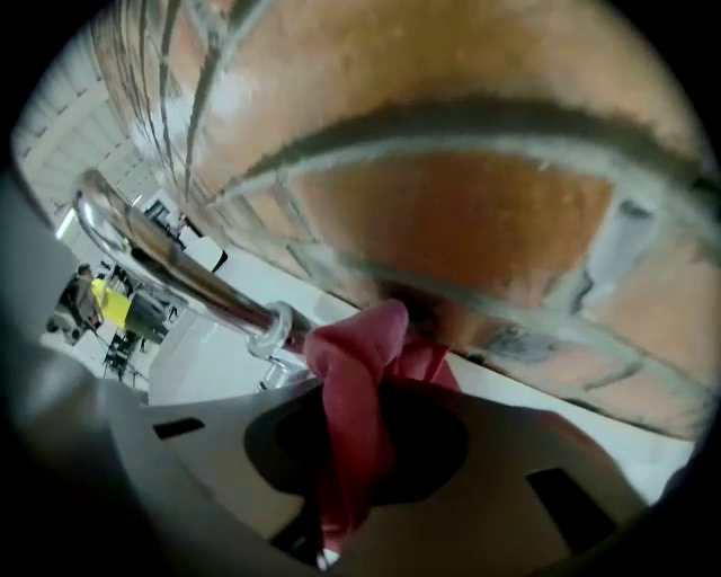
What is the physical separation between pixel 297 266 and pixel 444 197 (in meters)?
0.167

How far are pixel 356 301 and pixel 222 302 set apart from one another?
105mm

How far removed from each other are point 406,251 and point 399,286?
3.9cm

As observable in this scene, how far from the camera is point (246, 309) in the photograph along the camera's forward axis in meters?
0.095

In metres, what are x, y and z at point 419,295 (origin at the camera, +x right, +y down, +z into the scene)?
(0.037, 0.006, 0.101)

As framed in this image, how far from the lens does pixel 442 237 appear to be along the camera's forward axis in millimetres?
53

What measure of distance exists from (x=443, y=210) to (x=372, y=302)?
9.7 centimetres

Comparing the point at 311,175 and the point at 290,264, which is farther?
the point at 290,264

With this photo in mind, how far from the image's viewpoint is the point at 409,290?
106 mm

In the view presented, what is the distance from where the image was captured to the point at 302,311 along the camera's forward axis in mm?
223

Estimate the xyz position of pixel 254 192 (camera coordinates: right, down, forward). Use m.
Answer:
(-0.074, -0.066, 0.098)

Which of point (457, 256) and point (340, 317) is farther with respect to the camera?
point (340, 317)

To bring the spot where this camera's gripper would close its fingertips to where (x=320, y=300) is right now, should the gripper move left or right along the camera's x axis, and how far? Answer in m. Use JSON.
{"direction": "left", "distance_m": 0.041}

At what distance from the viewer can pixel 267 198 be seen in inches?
3.77

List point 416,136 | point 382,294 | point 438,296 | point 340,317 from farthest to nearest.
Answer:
point 340,317, point 382,294, point 438,296, point 416,136

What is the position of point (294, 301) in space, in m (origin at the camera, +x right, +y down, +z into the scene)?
(-0.094, 0.021, 0.235)

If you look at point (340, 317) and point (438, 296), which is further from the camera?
point (340, 317)

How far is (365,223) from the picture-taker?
0.068 metres

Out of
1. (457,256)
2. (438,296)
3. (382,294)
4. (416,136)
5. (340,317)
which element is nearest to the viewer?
(416,136)

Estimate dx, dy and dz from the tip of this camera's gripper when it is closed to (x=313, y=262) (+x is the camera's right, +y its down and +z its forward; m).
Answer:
(-0.032, -0.074, 0.033)

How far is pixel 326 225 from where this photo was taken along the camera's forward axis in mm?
85

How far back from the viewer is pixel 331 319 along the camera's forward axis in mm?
190

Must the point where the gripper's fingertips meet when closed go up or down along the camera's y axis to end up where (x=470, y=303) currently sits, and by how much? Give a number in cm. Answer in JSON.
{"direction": "up", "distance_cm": 4.5}

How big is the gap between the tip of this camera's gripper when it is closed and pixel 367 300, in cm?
5.4

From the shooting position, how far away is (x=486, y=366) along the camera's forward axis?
106mm

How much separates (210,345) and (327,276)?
0.406 meters

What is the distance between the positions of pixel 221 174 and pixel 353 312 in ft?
0.579
